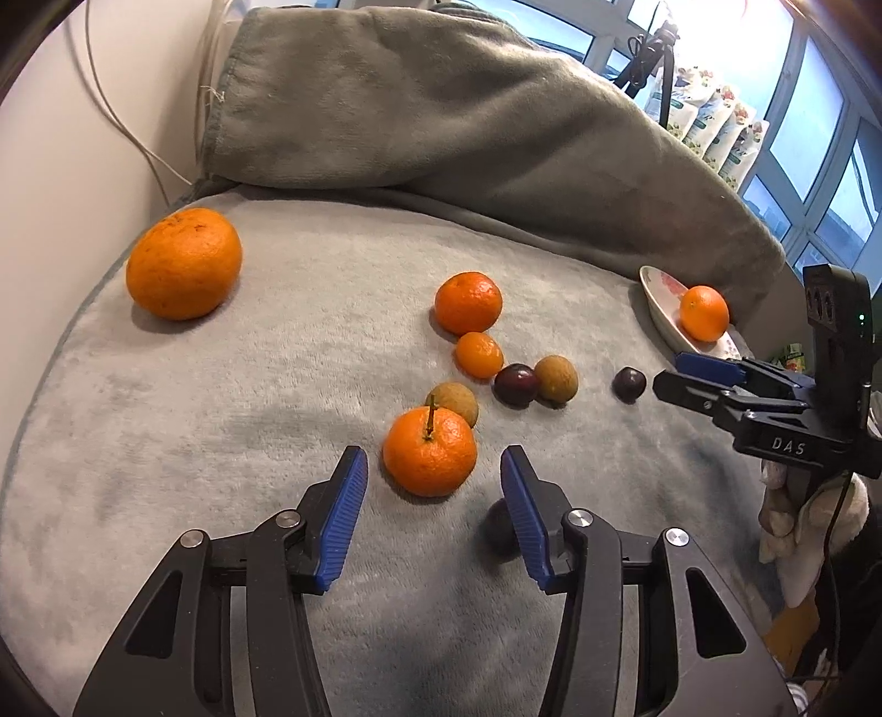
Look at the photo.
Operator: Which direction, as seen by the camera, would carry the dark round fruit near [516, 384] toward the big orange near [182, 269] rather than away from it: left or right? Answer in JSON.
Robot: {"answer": "left"}
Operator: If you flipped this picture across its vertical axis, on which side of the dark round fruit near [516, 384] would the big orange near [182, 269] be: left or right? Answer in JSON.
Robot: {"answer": "right"}
